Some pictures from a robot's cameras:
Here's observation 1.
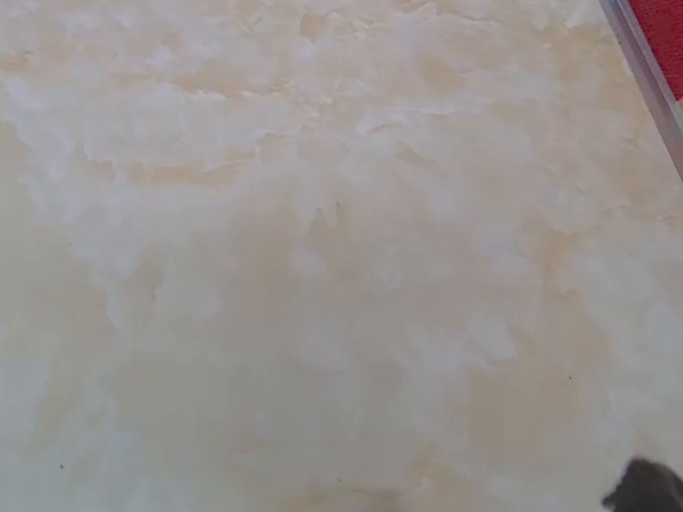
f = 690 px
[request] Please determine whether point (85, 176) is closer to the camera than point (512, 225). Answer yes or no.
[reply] Yes.
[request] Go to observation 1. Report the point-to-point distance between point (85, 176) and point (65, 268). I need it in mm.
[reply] 42mm.
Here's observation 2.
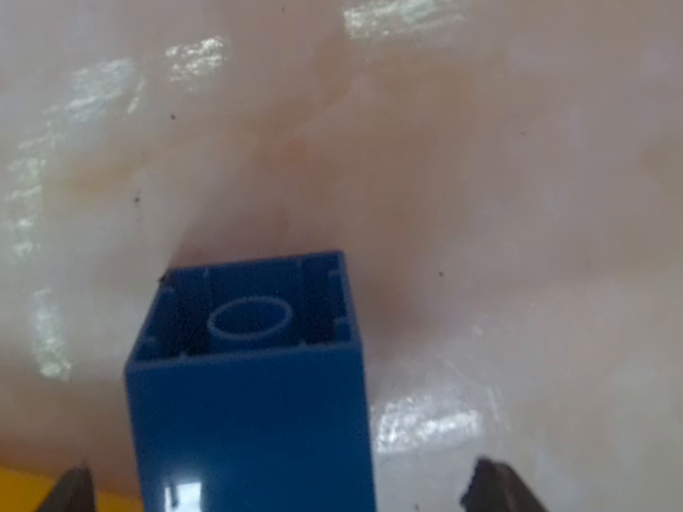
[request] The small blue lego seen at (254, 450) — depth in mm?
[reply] 103mm.
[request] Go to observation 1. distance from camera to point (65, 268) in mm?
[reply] 271mm.
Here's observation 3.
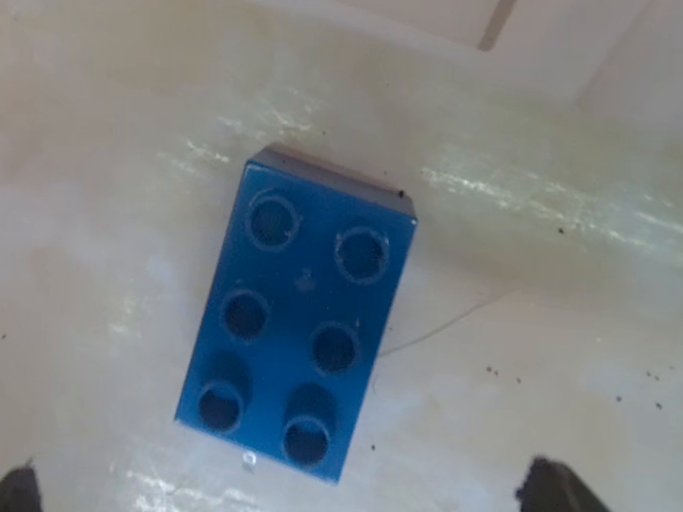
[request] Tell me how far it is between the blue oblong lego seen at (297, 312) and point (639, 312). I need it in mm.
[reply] 68mm.
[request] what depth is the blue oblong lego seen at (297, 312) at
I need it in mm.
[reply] 126mm.
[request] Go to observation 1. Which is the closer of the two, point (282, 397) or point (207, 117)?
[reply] Point (282, 397).
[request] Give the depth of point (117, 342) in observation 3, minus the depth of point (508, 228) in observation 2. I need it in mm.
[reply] 26mm.
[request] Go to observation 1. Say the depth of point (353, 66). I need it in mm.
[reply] 358mm.
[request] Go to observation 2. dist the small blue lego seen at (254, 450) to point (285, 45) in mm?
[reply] 58mm.
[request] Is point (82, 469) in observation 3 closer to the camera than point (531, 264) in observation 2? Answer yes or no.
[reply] No.
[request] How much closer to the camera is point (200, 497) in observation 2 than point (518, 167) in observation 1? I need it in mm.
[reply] 250mm.
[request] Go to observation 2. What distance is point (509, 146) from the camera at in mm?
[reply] 119mm.
